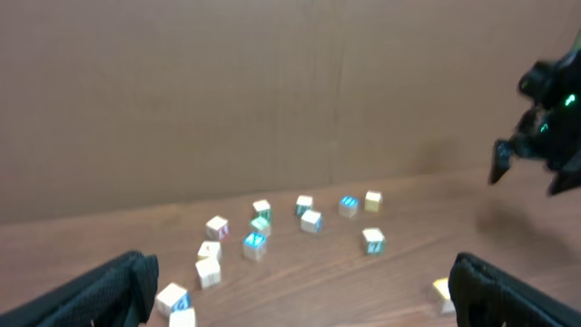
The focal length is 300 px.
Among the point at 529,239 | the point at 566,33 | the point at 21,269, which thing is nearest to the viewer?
the point at 21,269

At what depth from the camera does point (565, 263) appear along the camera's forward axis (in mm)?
517

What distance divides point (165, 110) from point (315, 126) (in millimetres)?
328

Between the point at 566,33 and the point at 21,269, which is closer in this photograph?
the point at 21,269

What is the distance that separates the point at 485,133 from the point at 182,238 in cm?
84.7

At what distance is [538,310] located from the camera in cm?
6.1

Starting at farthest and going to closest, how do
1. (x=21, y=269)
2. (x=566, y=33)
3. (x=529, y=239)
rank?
(x=566, y=33) > (x=529, y=239) > (x=21, y=269)

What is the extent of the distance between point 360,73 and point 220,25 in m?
0.319

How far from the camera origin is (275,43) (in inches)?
23.48

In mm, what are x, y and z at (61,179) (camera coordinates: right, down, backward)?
(-478, 32, -606)

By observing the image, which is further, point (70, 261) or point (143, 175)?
point (143, 175)

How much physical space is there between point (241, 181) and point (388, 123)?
0.393 m

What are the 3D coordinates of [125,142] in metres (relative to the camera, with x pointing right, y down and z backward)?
(-0.343, -0.046, -0.607)

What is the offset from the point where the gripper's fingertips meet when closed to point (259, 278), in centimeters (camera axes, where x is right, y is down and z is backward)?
(-5.1, 15.1, -38.1)

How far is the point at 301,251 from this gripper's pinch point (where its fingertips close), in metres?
0.459

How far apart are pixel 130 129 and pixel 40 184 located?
0.219m

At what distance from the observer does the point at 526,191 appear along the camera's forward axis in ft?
2.446

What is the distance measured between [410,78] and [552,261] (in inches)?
18.09

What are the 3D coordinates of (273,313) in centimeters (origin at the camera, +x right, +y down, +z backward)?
(-2.5, 21.3, -41.8)

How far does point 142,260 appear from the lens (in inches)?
3.63

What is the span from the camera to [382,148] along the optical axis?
2.529 feet

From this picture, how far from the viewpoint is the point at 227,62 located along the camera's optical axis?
590mm

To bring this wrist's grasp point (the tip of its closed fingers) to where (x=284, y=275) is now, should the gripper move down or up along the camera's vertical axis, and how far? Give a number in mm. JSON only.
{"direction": "down", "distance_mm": 149}

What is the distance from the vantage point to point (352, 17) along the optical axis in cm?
61.5

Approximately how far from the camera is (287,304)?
43.1 centimetres

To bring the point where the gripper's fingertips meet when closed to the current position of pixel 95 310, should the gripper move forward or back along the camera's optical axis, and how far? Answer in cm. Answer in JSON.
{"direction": "back", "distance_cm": 2.4}

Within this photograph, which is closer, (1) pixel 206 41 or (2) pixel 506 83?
(1) pixel 206 41
